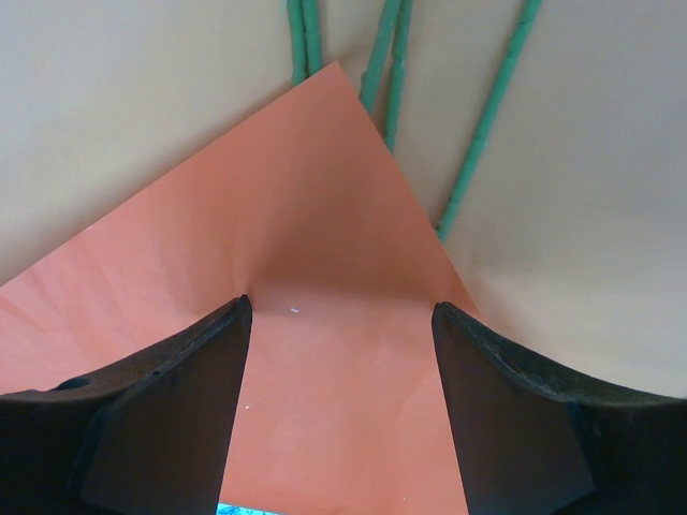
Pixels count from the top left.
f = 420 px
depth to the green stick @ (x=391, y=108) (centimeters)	14.2
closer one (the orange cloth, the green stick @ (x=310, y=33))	green stick
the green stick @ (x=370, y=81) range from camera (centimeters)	13.7
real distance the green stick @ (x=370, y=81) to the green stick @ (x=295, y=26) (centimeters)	2.9
